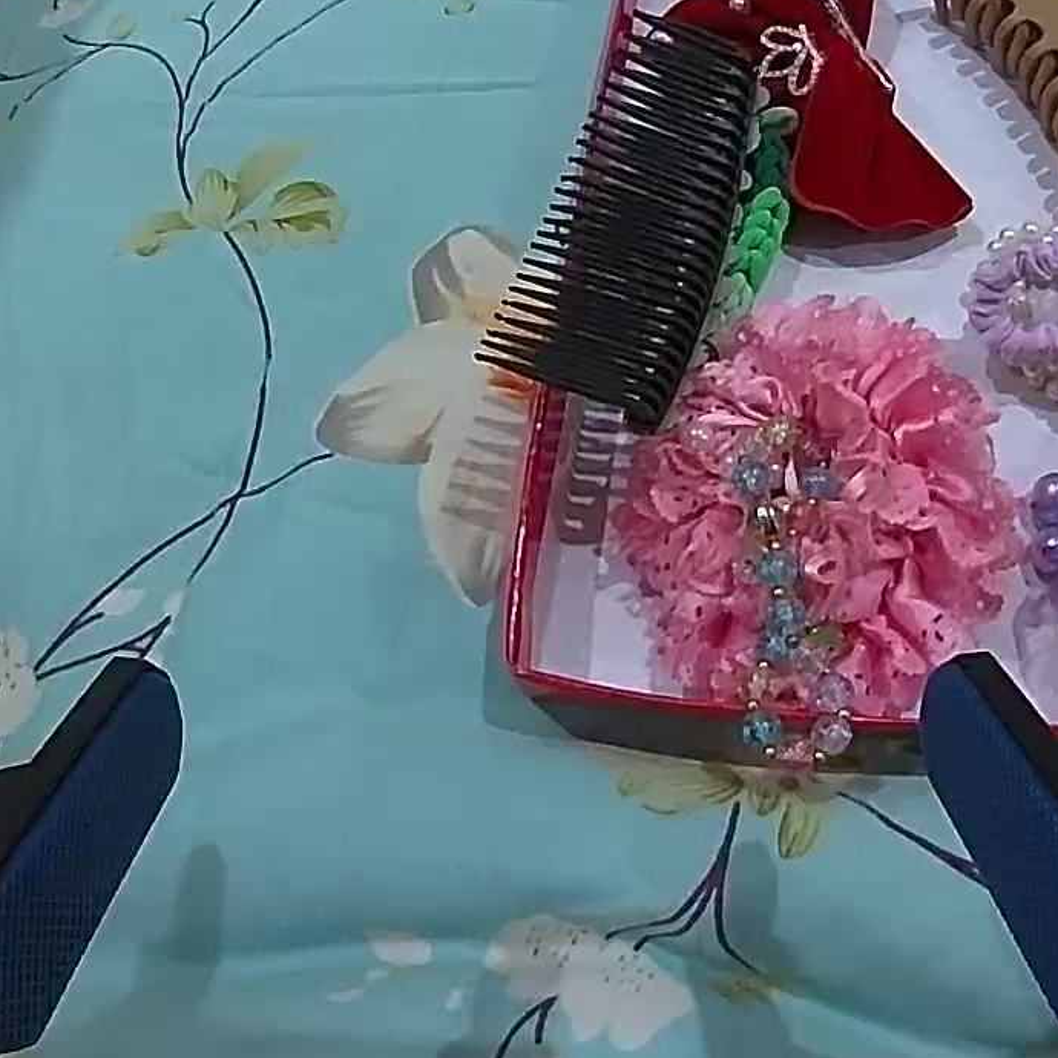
Input: If the red bow were knocked straight sideways toward the farther of the photo's left and right edges, which edge would it head for, right or left?
[A] right
[B] left
Output: B
Input: If x runs from the photo's left edge rightward, is the red bow's x minus the black comb's x positive?
[A] no
[B] yes
Output: B
Input: Reading the photo right to left like a line of Arabic text, do you come to the pink flower scrunchie after or before the photo's centre?
[A] after
[B] before
Output: B
Input: Viewing this photo on a small screen that starts at the top and scrolls down, which of the pink flower scrunchie or the black comb comes into view first?
[A] the black comb
[B] the pink flower scrunchie
Output: A
Input: Calling sorted(objects, key=lambda o: o.y) on pixel coordinates with y pointing down, which is first, the pink flower scrunchie or the black comb?
[A] the pink flower scrunchie
[B] the black comb
Output: B
Input: If this picture were rotated 180 degrees, would the black comb end up to the right or left of the pink flower scrunchie?
[A] left
[B] right
Output: B
